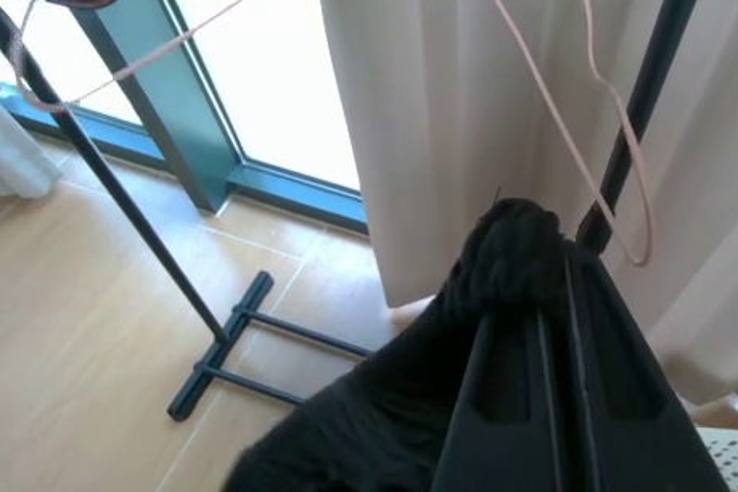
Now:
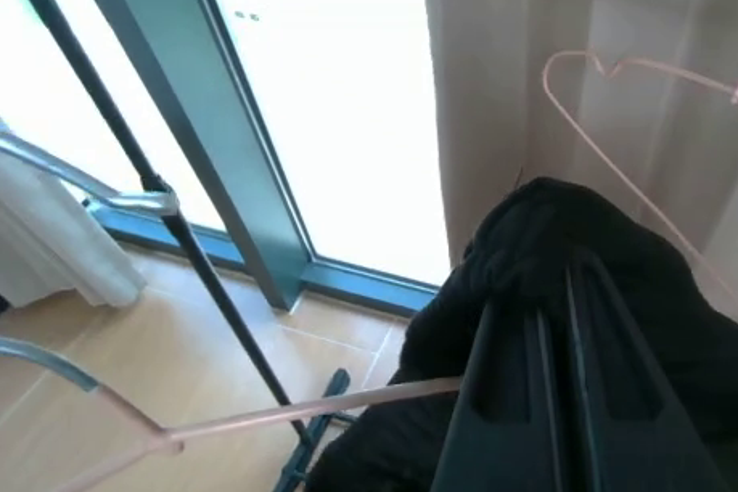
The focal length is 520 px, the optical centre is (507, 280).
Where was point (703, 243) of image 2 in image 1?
[597, 122]
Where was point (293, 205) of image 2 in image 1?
[217, 101]
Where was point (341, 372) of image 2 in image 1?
[264, 275]
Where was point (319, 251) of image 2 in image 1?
[248, 153]
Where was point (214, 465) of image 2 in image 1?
[126, 358]
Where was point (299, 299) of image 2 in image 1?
[227, 202]
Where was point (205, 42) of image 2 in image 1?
out of view
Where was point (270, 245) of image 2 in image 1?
[193, 143]
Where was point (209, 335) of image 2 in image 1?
[129, 232]
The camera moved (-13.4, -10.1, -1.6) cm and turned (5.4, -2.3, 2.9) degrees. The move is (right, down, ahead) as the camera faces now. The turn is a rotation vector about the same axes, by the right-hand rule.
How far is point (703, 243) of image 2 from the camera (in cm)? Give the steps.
Same point in image 1: (597, 122)
Lens distortion: small
Without the rotation = (597, 122) rotated by (-5.4, 2.3, -2.9) degrees = (609, 168)
Disparity in x = 609 - 703 = -94 px
Pixels from centre = 609 - 507 = 102 px
Depth = (focal length * move right - pixels from centre * move ahead) / disparity = (520 * (-13.4) - 102 * (-1.6)) / (-94) = (-6968 - (-163.2)) / (-94) = -6804.8 / (-94) = 72.4 cm
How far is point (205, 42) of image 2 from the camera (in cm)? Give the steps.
Same point in image 1: out of view, so can't triangulate
Depth: about 100.7 cm
